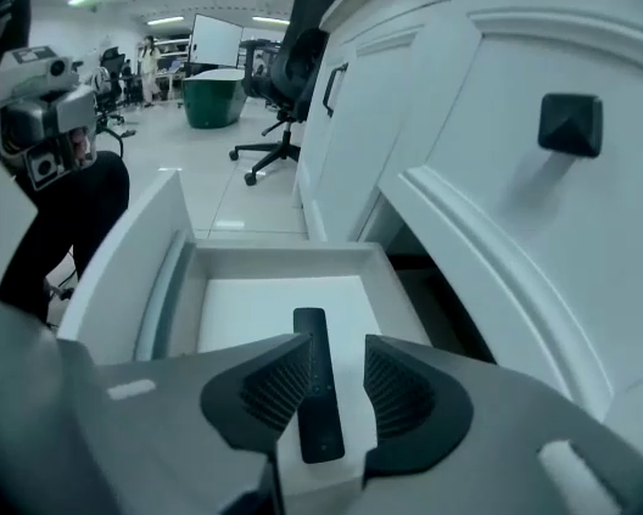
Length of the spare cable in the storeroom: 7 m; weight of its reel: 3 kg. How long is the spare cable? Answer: 7 m
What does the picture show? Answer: A gripper reaches over an open white drawer with a slim black object inside, in a bright office-like room.
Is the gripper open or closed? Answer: It is open.
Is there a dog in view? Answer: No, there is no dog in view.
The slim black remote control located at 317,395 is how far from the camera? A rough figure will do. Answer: 15 centimetres
